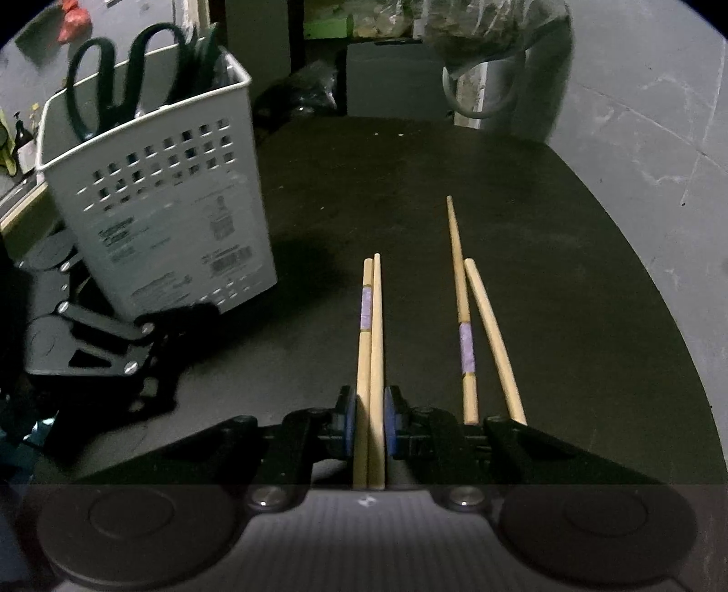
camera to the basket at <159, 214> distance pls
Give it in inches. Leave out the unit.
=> 5.9
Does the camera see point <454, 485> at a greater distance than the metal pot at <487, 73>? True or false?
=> False
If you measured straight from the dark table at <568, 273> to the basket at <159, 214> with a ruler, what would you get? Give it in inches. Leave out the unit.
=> 12.2
